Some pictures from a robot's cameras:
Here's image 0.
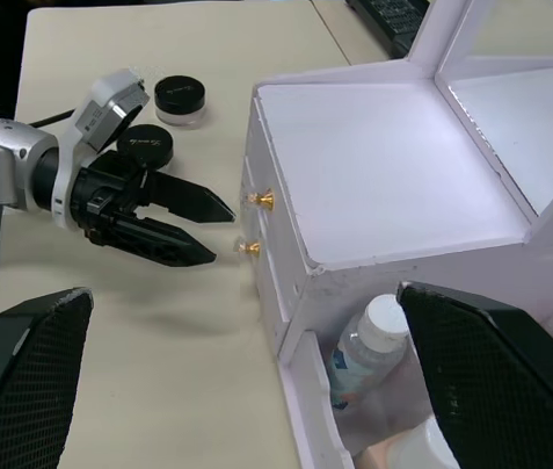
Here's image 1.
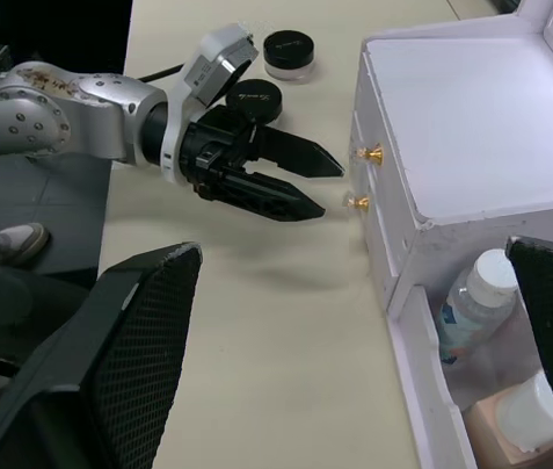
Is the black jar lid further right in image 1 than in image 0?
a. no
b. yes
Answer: b
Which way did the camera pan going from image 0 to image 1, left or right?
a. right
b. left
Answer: b
